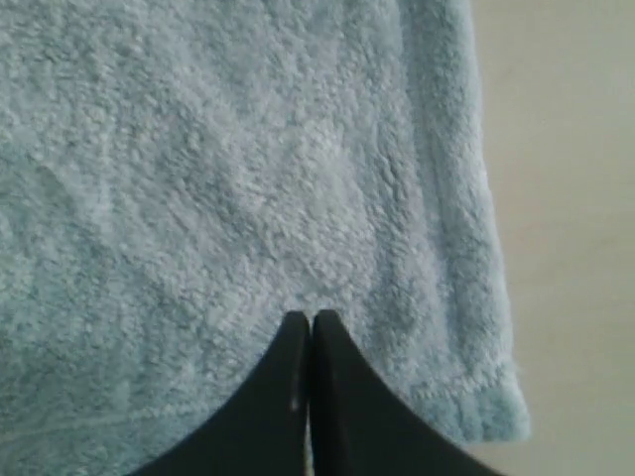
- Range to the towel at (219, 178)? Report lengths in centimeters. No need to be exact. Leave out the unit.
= 15
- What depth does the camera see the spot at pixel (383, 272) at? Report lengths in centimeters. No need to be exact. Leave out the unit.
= 16
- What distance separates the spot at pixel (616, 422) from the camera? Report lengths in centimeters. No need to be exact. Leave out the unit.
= 16
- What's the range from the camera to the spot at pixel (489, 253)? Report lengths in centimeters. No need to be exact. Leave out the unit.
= 16
